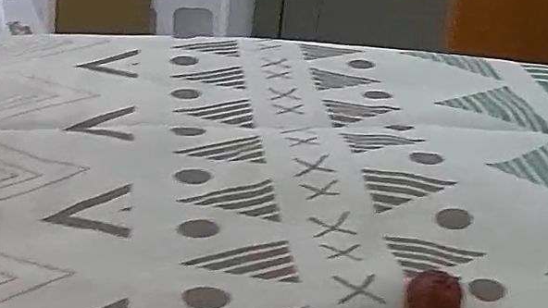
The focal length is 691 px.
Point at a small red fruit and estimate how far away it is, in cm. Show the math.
Position in the image: (434, 296)
Endpoints: (403, 302), (461, 302)
Size in the image = 461 − 403 = 58 px
True size ≈ 2.3 cm
Depth = focal length × true size ÷ size in the image = 691 × 2.3 ÷ 58 = 27.4 cm
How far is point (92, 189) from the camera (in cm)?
32.2
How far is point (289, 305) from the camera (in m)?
0.27
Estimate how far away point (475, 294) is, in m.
0.30
